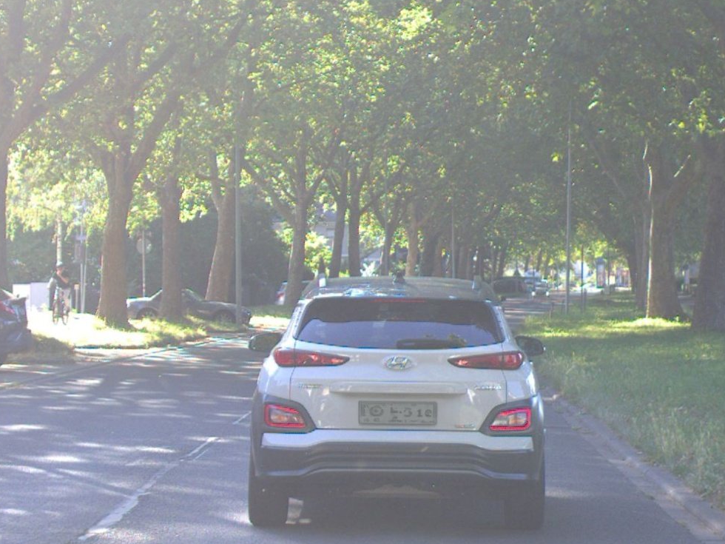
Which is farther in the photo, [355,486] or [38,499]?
[38,499]

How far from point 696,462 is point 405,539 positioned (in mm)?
5705

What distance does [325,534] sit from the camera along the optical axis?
15237mm

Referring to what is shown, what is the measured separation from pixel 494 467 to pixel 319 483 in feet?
3.34

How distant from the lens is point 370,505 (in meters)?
15.0

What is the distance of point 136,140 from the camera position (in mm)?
61849

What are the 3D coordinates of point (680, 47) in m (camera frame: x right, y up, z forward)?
(7.11, 4.99, 56.82)

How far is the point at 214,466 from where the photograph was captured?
20.9m

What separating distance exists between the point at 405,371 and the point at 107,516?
9.75ft

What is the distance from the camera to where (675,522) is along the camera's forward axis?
1653cm

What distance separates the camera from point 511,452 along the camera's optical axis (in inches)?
570

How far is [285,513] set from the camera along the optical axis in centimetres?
1485

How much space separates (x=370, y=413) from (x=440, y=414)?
439mm

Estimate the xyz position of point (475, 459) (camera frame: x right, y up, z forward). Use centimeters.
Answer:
(64, -106, 1443)

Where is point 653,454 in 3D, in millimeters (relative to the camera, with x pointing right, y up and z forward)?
(2582, -1611, 22441)

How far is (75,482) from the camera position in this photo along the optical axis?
19.1m

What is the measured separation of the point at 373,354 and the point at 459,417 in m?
0.63

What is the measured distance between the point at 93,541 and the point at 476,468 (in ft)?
7.66

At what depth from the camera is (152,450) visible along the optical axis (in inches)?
901
